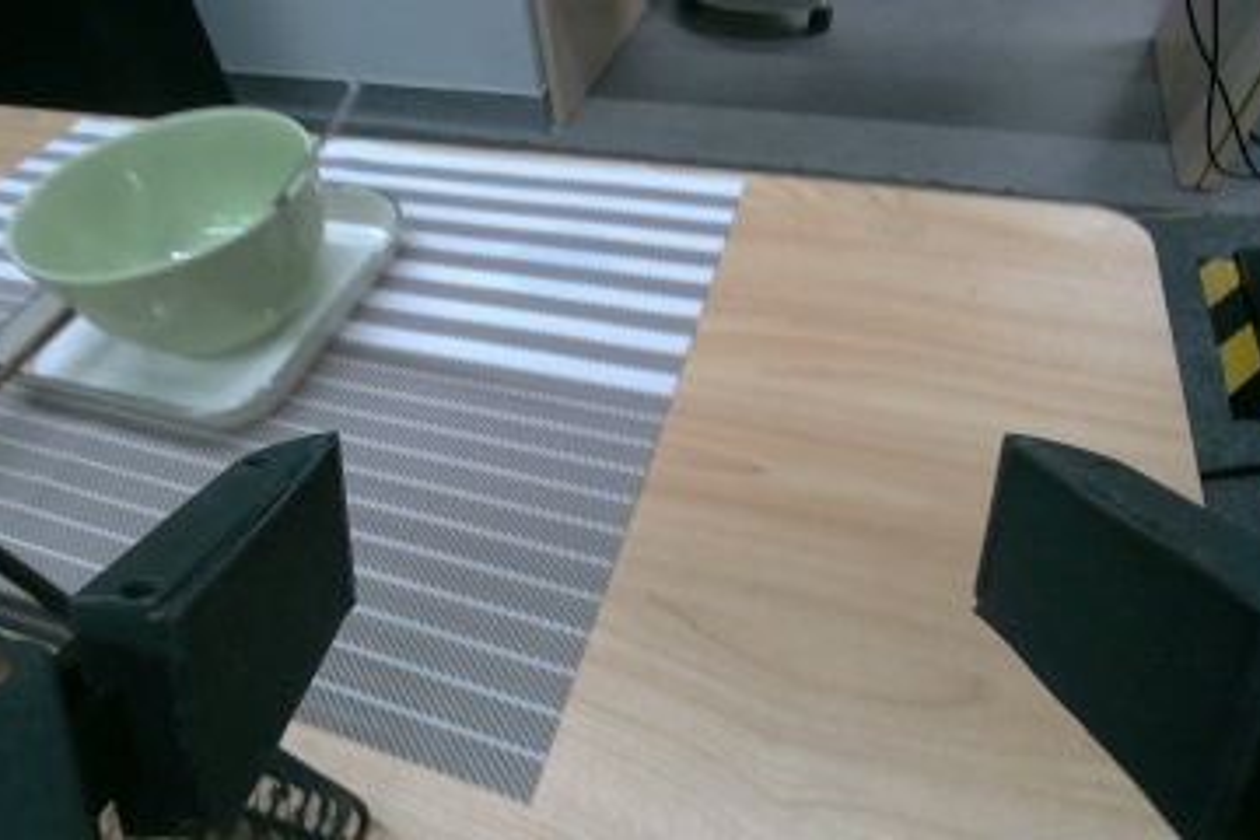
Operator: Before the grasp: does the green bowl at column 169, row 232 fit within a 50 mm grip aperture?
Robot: No
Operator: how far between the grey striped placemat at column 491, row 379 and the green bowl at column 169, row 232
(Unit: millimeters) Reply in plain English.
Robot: Just about 180 mm.
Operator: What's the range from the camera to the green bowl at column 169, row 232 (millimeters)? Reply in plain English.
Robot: Roughly 355 mm from the viewpoint.
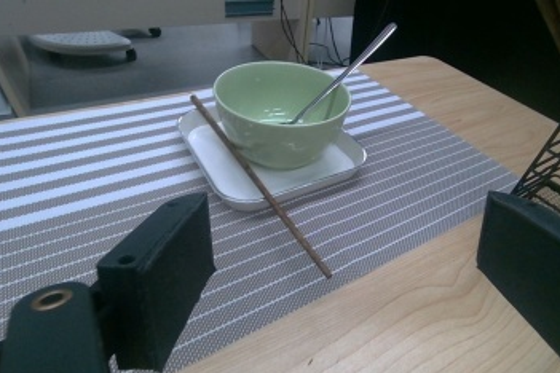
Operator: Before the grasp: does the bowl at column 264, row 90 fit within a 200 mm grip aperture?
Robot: Yes
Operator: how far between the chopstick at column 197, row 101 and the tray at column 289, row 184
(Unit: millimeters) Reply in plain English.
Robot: Just about 140 mm.
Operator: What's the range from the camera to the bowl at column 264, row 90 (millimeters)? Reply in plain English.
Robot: Roughly 349 mm from the viewpoint.
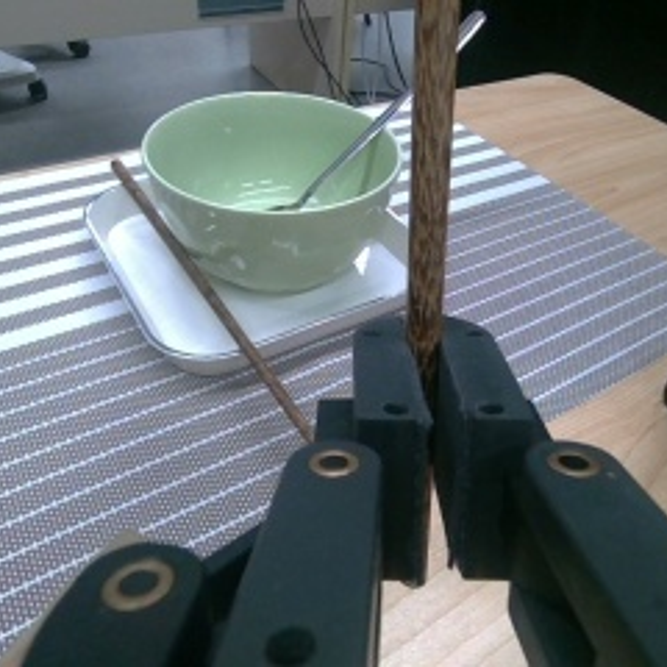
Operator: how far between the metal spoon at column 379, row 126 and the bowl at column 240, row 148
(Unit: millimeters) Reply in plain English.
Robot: Just about 77 mm.
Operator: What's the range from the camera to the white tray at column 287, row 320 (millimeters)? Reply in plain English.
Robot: Roughly 292 mm from the viewpoint.
